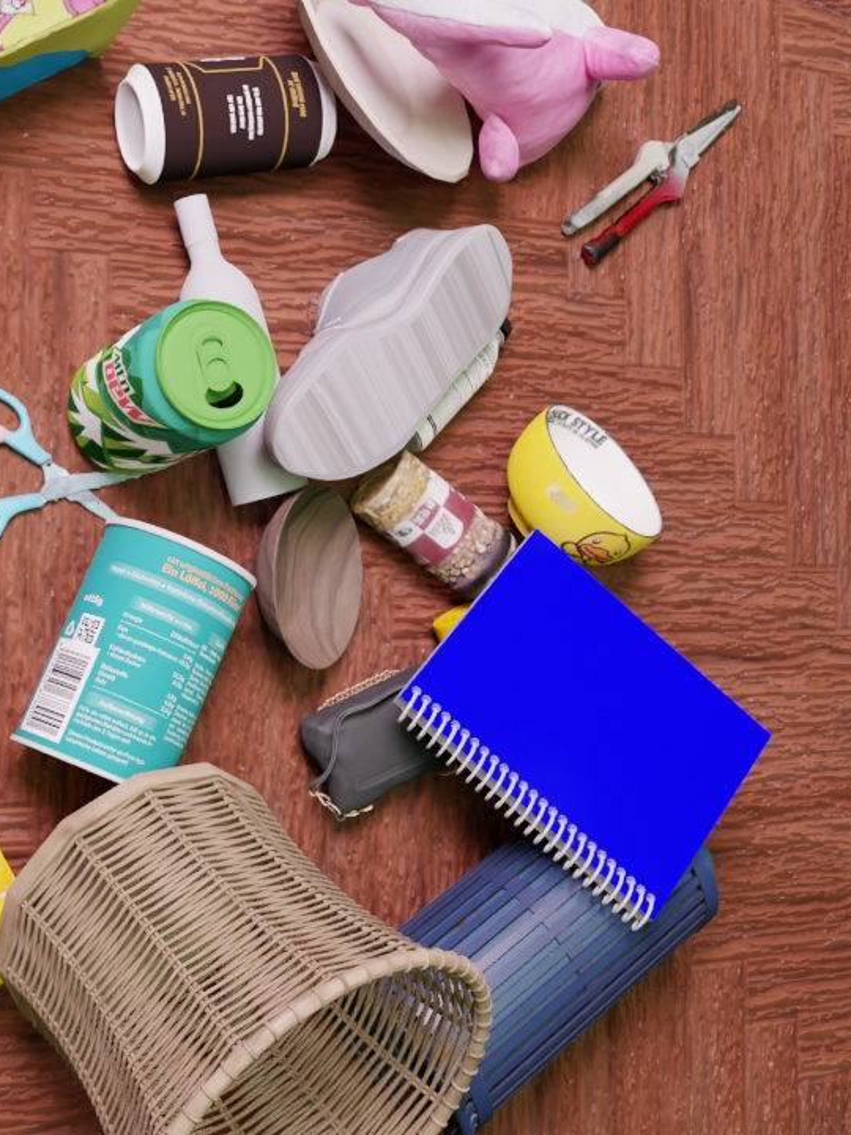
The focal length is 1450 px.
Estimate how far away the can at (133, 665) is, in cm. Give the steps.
Edges: (188, 540), (86, 771)
Actual size across the view ≈ 15.3 cm
Apparent size = sqrt((188 - 86)^2 + (771 - 540)^2) = 253 px
Depth = focal length * actual size / apparent size = 1450 * 15.3 / 253 = 87.7 cm
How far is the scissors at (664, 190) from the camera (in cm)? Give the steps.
Edges: (580, 253), (736, 101)
Actual size across the view ≈ 16.5 cm
Apparent size = sqrt((736 - 580)^2 + (253 - 101)^2) = 218 px
Depth = focal length * actual size / apparent size = 1450 * 16.5 / 218 = 109.7 cm
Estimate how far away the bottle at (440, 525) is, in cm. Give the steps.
Edges: (367, 474), (495, 574)
Actual size across the view ≈ 11.0 cm
Apparent size = sqrt((495 - 367)^2 + (574 - 474)^2) = 162 px
Depth = focal length * actual size / apparent size = 1450 * 11.0 / 162 = 98.5 cm
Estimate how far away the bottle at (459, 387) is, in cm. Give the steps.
Edges: (511, 326), (408, 451)
Actual size across the view ≈ 11.2 cm
Apparent size = sqrt((511 - 408)^2 + (451 - 326)^2) = 162 px
Depth = focal length * actual size / apparent size = 1450 * 11.2 / 162 = 100.2 cm
